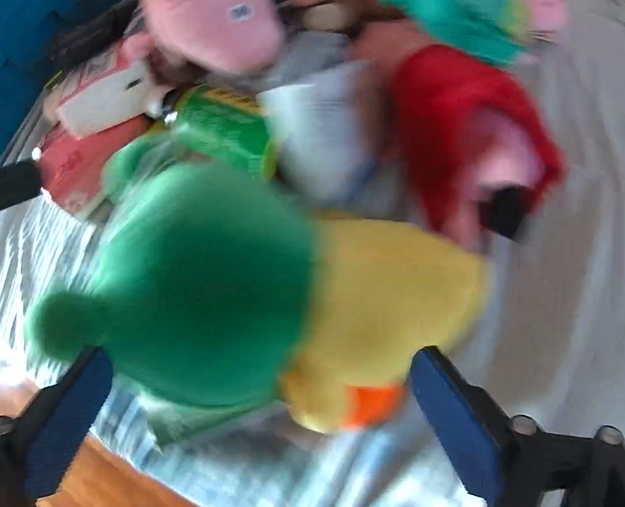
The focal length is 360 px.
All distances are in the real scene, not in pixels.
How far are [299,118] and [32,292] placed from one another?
0.30 metres

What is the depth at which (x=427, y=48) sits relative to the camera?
199mm

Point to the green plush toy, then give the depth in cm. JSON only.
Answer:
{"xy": [199, 288], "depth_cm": 12.5}

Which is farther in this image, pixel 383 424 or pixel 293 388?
pixel 383 424

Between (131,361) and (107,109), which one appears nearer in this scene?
(131,361)

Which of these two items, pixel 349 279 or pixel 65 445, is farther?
pixel 349 279

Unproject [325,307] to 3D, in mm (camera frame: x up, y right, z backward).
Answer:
(-21, 6, -143)

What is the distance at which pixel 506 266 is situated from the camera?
0.703 feet

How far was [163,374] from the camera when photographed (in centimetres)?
12.3

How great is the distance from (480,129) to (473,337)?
0.391 feet

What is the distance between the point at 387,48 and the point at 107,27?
0.23 m

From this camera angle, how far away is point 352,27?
22.9cm

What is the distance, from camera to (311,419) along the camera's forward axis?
6.13 inches

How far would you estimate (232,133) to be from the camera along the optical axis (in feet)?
0.68

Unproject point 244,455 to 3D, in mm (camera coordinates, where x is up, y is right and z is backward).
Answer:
(-124, -38, -194)

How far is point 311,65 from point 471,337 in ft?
0.64

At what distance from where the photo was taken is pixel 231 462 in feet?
0.63

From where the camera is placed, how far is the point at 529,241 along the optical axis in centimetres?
21.8
